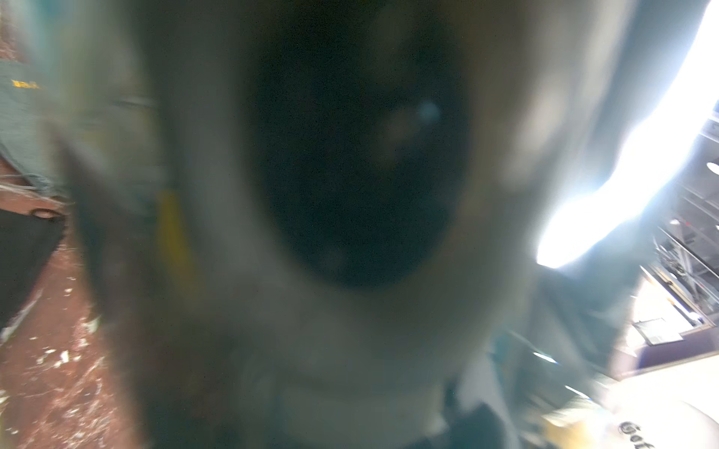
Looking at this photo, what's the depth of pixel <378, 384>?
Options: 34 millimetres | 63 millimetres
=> 63 millimetres
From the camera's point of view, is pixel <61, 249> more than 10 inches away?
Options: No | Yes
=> Yes
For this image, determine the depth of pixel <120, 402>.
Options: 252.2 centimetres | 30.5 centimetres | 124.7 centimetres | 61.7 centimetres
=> 30.5 centimetres
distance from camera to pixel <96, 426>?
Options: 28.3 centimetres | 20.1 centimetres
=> 28.3 centimetres
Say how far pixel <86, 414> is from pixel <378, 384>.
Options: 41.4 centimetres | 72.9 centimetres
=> 41.4 centimetres
